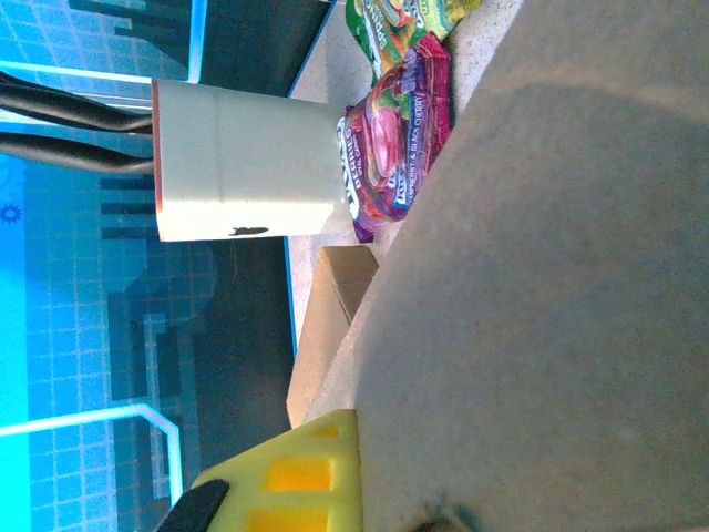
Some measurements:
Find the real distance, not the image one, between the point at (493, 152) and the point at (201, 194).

0.341 m

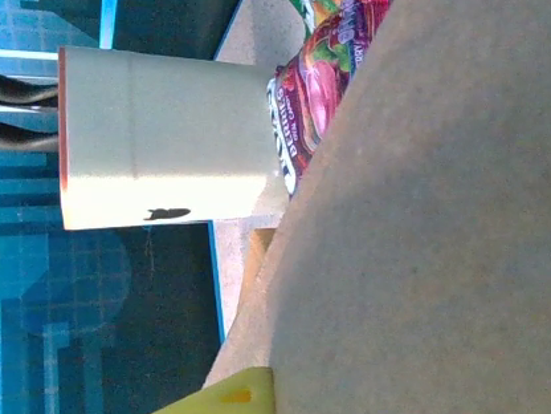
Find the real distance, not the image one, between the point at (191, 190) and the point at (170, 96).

0.076 m

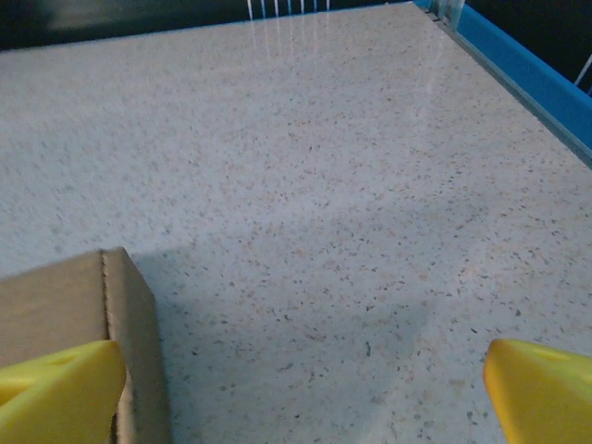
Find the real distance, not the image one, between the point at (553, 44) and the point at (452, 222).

0.278 m

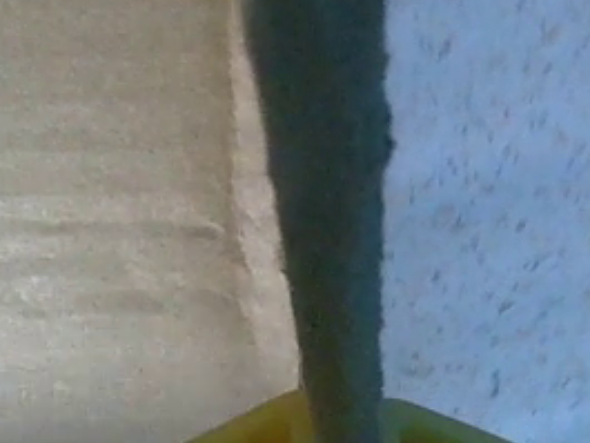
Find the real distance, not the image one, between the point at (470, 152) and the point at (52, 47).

0.127 m

